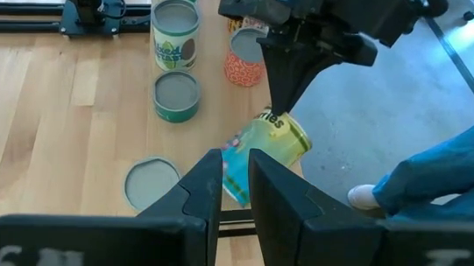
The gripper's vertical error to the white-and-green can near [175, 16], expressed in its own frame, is 46 mm up.
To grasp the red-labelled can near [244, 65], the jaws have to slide right.
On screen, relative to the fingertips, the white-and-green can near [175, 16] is higher.
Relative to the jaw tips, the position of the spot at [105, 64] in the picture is higher.
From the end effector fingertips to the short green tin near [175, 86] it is 281 mm.
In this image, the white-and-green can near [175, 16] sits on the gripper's left.
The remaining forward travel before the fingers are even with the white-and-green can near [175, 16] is 295 mm.
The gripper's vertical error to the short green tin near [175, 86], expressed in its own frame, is 43 mm down.
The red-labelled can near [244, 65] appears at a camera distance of 387 mm.
